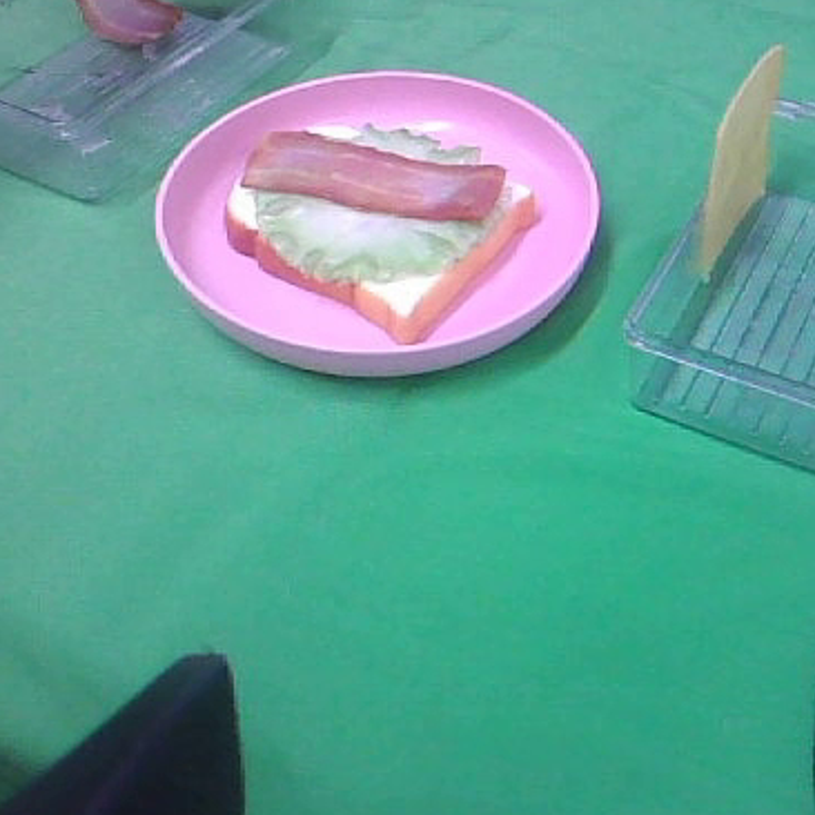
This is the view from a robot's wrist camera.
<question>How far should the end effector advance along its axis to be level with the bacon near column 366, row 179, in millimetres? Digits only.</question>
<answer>428</answer>
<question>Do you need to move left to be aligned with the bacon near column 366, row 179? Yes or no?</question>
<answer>Yes</answer>
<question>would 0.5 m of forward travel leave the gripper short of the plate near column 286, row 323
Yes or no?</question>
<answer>No</answer>
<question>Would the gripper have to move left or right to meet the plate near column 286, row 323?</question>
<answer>left</answer>
